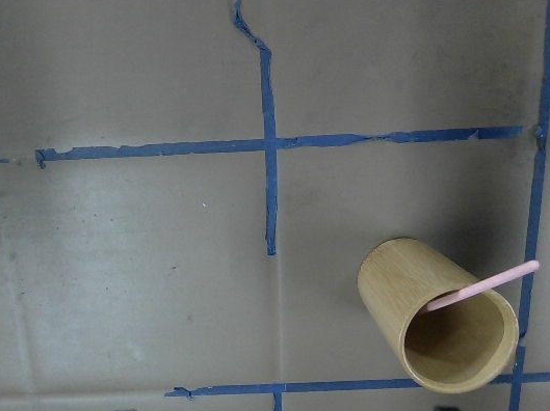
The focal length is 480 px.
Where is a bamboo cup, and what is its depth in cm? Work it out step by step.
Location: (453, 349)
Endpoints: (360, 269), (502, 369)
Size in the image = sqrt((502 - 360)^2 + (369 - 269)^2) = 174 px
True size: about 14.3 cm
Distance from the camera = focal length * true size / size in the image = 480 * 14.3 / 174 = 39.4 cm
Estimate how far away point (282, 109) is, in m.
0.41
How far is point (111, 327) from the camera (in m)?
0.47
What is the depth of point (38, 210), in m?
0.44
